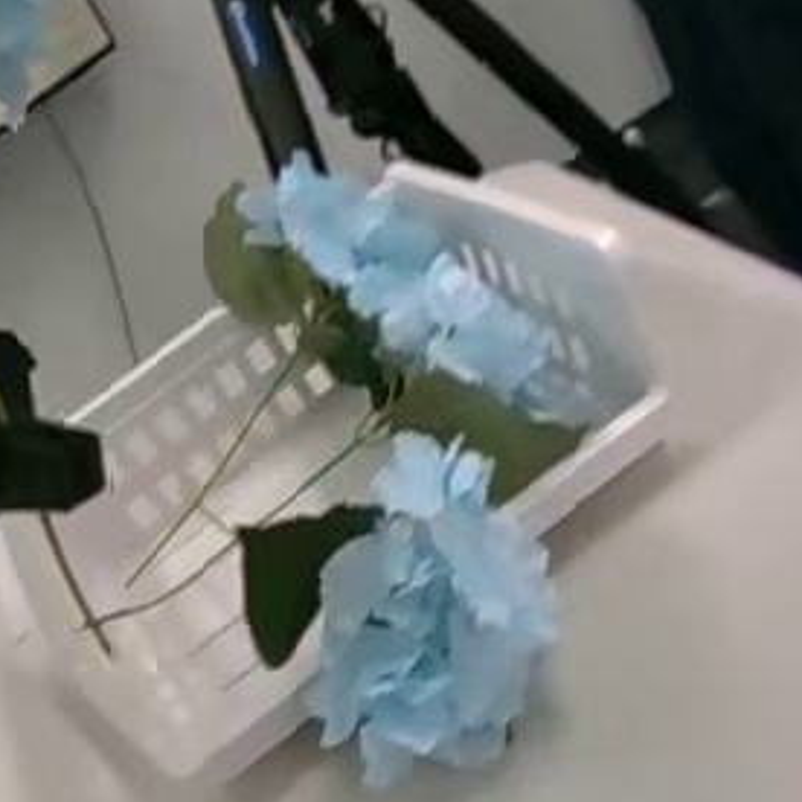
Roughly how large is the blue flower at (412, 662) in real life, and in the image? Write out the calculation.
Actual size ≈ 13.0 cm
Endpoints: (363, 768), (487, 502)
Size in the image = √((487 - 363)² + (768 - 502)²) = 293 px
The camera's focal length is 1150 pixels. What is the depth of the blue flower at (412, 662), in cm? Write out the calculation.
Depth = focal length × actual size / size in the image = 1150 × 13.0 / 293 = 51.0 cm
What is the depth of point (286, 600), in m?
0.506
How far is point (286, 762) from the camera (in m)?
0.587
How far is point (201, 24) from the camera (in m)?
2.050
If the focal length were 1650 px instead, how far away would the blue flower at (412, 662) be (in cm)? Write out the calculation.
Depth = focal length × actual size / size in the image = 1650 × 13.0 / 293 = 73.2 cm
